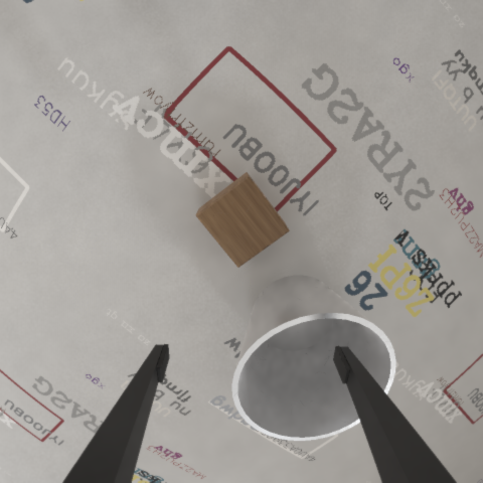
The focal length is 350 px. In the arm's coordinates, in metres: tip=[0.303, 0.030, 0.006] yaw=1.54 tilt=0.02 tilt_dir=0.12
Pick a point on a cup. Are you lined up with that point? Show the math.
Cup: at (301, 360)
Spot straight below the gripper: (246, 278)
Error right in the picture ≈ 0.042 m
Error up in the picture ≈ -0.058 m
Picture right, in the arm's axes = (cos(yaw), sin(yaw)) = (cos(1.54), sin(1.54)) = (0.031, 1.000)
Picture up, in the arm's axes = (-sin(yaw), cos(yaw)) = (-1.000, 0.031)
Move = error right × picture right + error up × picture up = 0.042 × (0.031, 1.000) + (-0.058) × (-1.000, 0.031) = (0.059, 0.040) m
New position = tip + move = (0.303, 0.030) + (0.059, 0.040) = (0.362, 0.070) m
Length of the move = √(0.059² + 0.040²) = 0.071 m
Lined up (within 0.02 m)? 0.071 ≥ 0.02, so no
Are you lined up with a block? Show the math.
Block: at (242, 219)
Spot straight below the gripper: (246, 278)
Error right in the picture ≈ -0.004 m
Error up in the picture ≈ 0.046 m
Picture right, in the arm's axes = (cos(yaw), sin(yaw)) = (cos(1.54), sin(1.54)) = (0.031, 1.000)
Picture up, in the arm's axes = (-sin(yaw), cos(yaw)) = (-1.000, 0.031)
Move = error right × picture right + error up × picture up = -0.004 × (0.031, 1.000) + 0.046 × (-1.000, 0.031) = (-0.046, -0.003) m
New position = tip + move = (0.303, 0.030) + (-0.046, -0.003) = (0.257, 0.027) m
Length of the move = √((-0.046)² + (-0.003)²) = 0.046 m
Lined up (within 0.02 m)? 0.046 ≥ 0.02, so no
